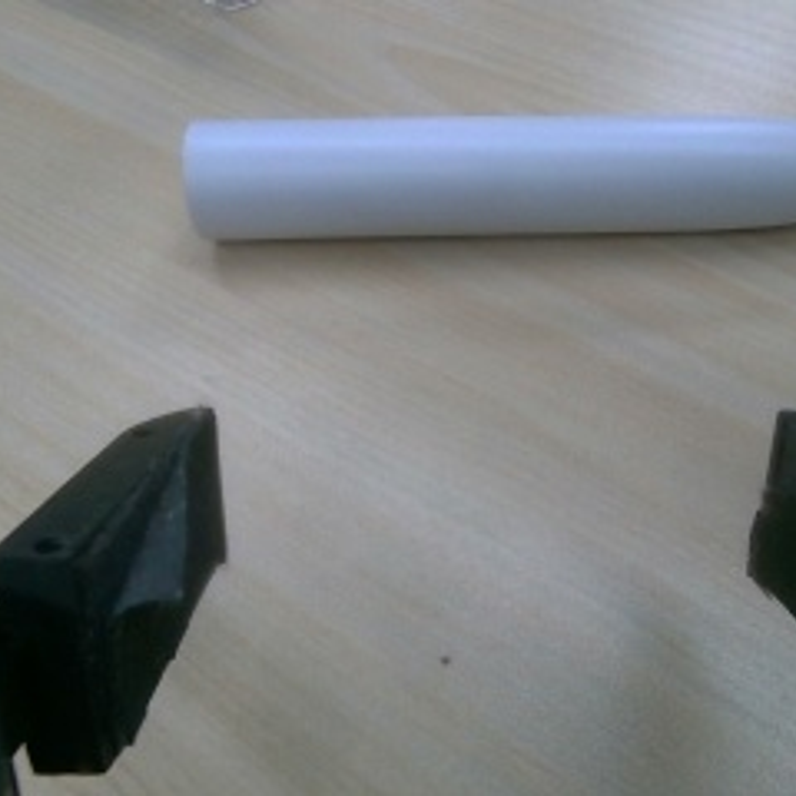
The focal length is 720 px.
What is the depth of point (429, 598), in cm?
12.6
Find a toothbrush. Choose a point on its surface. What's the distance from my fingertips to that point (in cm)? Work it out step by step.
Where the fingertips would meet: pixel (480, 439), depth ≈ 11.2 cm
Toothbrush: pixel (485, 174), depth ≈ 15.1 cm
Ahead = object depth − fingertip depth = 15.1 − 11.2 = 3.9 cm
Right of the fingertips ≈ 0.4 cm
Down from the fingertips ≈ -5.3 cm
Straight-line distance = √(ahead² + right² + down²) = √(3.9² + 0.4² + (-5.3)²) = 6.6 cm
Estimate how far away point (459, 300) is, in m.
0.159
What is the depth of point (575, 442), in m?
0.141
